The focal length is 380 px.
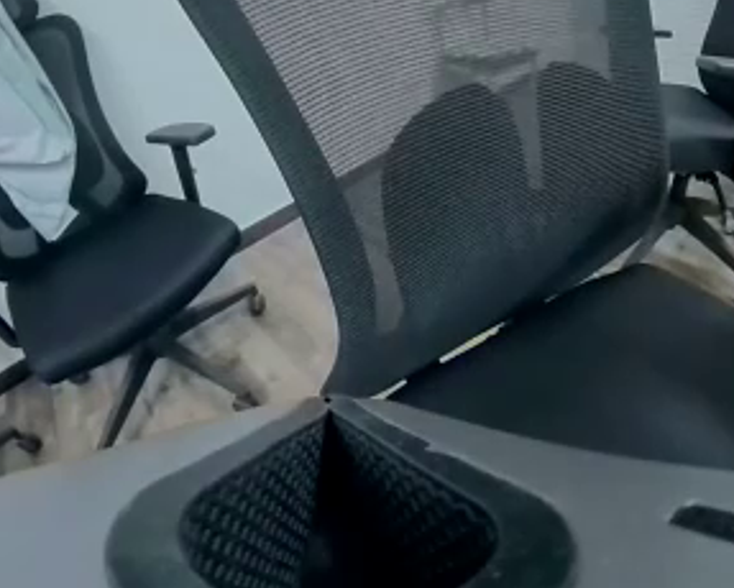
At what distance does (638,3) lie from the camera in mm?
304

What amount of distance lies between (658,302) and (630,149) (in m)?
0.220

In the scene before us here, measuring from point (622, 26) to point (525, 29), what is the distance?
5.56 inches

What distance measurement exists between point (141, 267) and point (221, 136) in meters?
0.630

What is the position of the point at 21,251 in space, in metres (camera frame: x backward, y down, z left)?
(-0.754, -0.068, 0.863)

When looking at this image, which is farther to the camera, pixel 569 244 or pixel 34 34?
pixel 34 34

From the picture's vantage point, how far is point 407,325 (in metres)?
0.342

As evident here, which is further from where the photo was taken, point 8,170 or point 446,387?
point 8,170

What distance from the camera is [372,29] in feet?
0.777

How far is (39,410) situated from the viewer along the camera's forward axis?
0.984 meters

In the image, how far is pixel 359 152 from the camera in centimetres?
26.8

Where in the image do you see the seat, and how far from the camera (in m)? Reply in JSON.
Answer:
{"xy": [630, 369], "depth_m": 0.418}

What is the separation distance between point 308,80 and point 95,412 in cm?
116.8

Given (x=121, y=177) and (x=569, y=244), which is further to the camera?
(x=121, y=177)

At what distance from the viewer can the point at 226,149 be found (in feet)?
3.884

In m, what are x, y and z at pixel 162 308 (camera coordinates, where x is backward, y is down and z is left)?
(-0.681, 0.038, 0.385)

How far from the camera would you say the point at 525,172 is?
336 mm

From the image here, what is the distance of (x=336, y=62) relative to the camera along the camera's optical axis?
0.776 feet

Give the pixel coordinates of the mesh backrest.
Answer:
[400, 62]
